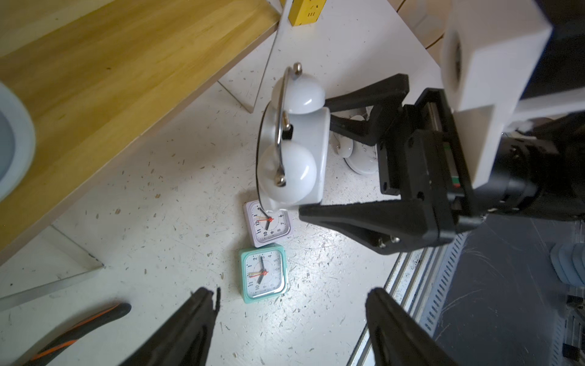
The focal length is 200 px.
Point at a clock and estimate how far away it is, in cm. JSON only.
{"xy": [269, 227], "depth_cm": 28.5}
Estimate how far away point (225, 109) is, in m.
0.321
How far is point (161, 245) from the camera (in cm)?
25.7
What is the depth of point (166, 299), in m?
0.248
